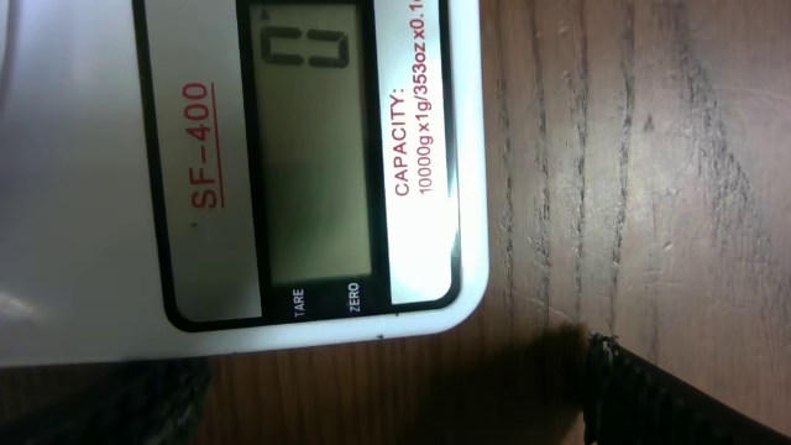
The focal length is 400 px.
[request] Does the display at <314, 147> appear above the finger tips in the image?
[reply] yes
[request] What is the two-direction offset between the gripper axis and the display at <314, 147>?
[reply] left by 1 in, up by 2 in
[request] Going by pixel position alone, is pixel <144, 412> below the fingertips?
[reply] yes
